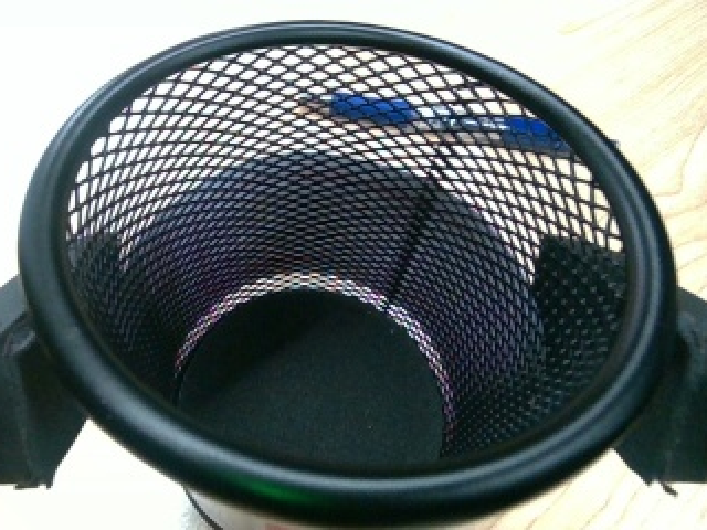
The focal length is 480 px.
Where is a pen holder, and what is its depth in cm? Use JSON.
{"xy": [350, 290], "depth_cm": 14.9}
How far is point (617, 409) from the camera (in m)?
0.056
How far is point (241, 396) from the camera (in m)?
0.128
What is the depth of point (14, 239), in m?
0.192
